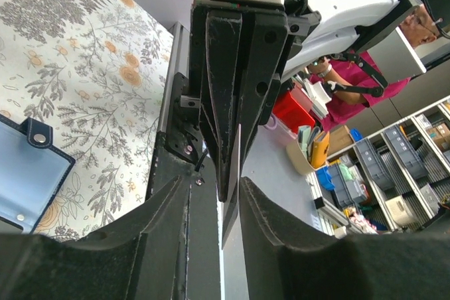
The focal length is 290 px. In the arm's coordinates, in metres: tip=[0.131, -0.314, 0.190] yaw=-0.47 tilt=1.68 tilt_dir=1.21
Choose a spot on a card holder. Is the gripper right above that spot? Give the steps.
Card holder: at (2, 168)
Spot straight below the gripper: (59, 282)
Offset right in the picture ≈ -0.084 m
Offset up in the picture ≈ 0.064 m
Picture right, in the arm's axes = (cos(yaw), sin(yaw)) = (cos(-0.47), sin(-0.47)) = (0.892, -0.453)
Picture up, in the arm's axes = (-sin(yaw), cos(yaw)) = (0.453, 0.892)
Move = offset right × picture right + offset up × picture up = -0.084 × (0.892, -0.453) + 0.064 × (0.453, 0.892) = (-0.046, 0.095) m
Target = tip + move = (0.131, -0.314) + (-0.046, 0.095) = (0.085, -0.219) m
Distance to move = √((-0.046)² + 0.095²) = 0.106 m
Lined up (within 0.02 m)? 0.106 ≥ 0.02, so no
